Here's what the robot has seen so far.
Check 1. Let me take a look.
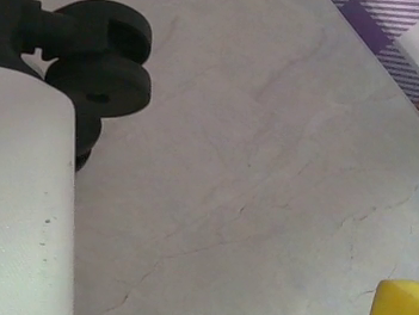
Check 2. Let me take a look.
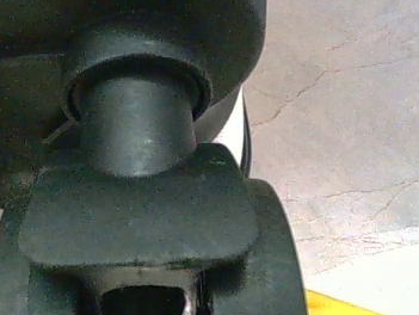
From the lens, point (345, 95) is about 31.4cm away.
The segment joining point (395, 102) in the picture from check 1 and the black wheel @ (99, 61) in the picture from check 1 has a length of 50.6cm.
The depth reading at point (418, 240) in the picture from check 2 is 28.3cm.
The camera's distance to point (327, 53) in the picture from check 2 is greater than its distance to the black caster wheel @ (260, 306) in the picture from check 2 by 26.7cm.
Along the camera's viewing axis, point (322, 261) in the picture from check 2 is 27.4cm out.
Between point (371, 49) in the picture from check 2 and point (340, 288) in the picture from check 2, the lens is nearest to point (340, 288) in the picture from check 2.
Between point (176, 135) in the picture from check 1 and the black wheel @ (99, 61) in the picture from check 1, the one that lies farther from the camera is point (176, 135) in the picture from check 1.
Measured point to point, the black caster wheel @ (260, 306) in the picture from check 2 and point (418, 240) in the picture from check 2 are 25.2cm apart.
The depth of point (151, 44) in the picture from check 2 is 6.3cm.
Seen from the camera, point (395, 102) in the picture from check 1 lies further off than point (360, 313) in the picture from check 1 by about 15.3cm.
